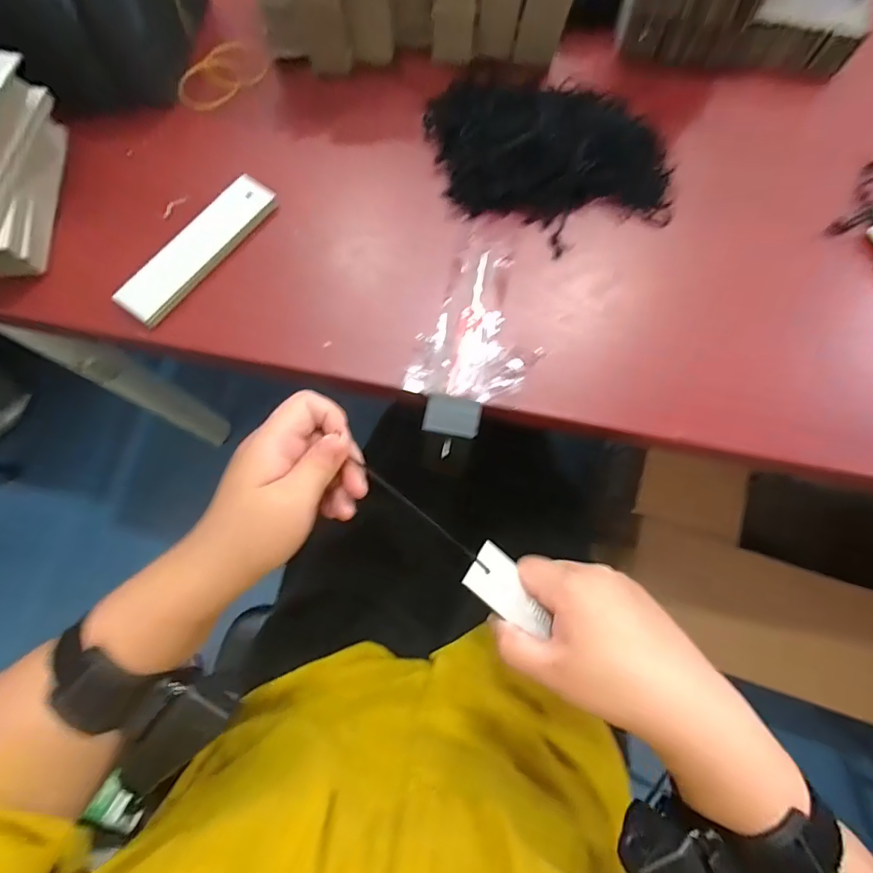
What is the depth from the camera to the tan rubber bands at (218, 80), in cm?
37.6
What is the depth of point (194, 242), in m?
0.318
